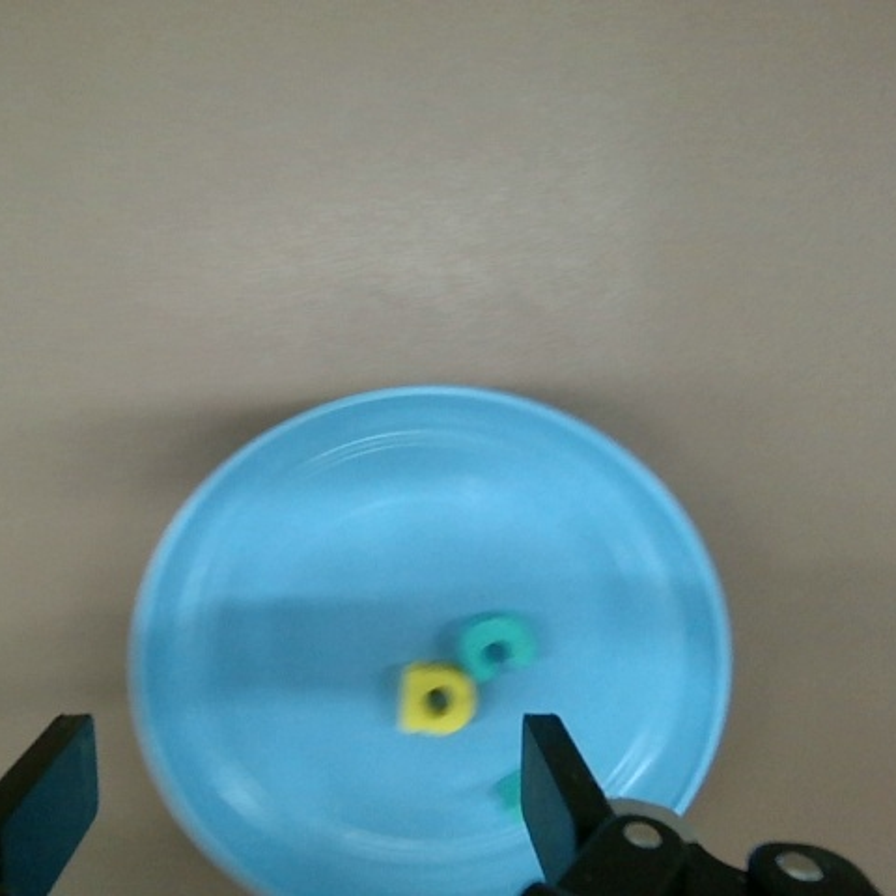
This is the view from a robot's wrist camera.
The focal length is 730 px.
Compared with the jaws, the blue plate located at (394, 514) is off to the right.
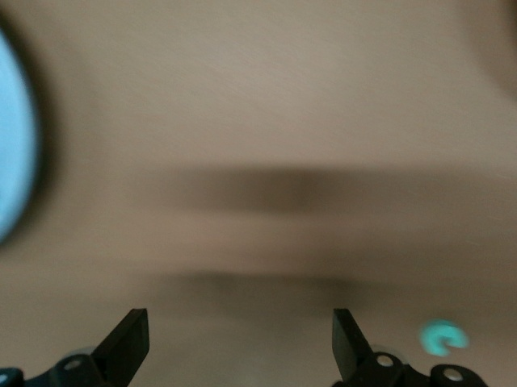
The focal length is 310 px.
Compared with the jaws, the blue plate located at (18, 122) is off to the left.
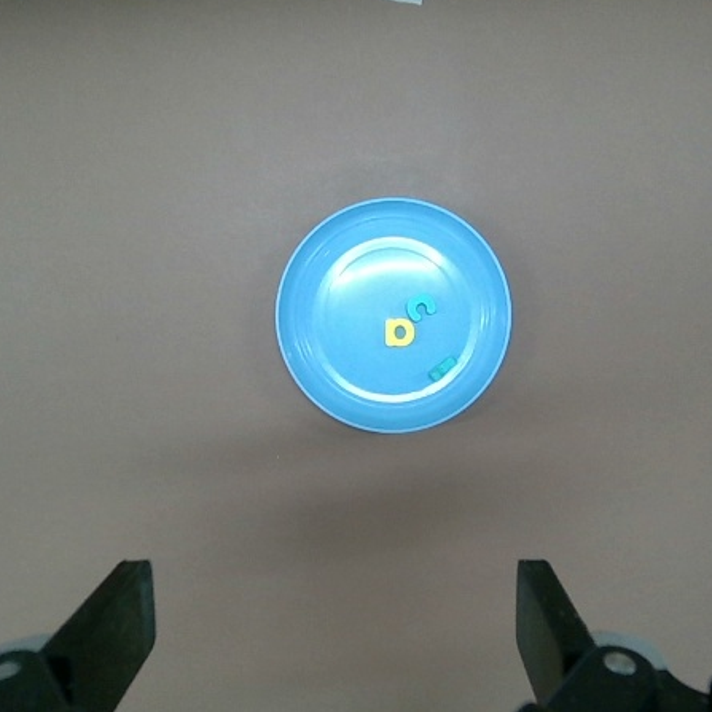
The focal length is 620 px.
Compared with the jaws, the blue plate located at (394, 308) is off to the right.
